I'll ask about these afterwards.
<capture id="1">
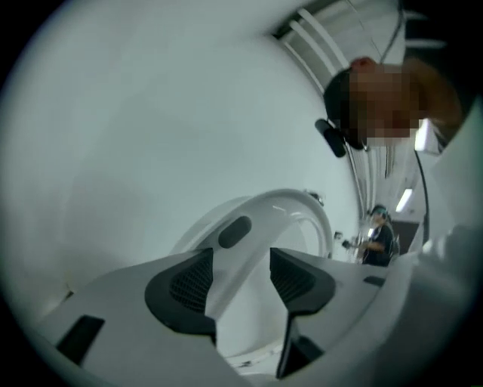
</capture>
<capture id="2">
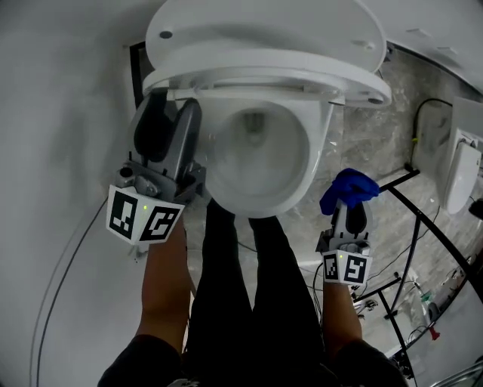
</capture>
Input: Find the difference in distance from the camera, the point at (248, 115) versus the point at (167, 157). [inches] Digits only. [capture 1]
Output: 5.7
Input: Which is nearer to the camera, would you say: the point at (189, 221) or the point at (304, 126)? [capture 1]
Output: point at (189, 221)
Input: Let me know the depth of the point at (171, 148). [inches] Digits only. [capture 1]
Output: 13.6
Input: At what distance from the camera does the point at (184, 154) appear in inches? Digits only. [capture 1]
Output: 14.6
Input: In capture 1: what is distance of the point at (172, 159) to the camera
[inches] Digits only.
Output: 13.8
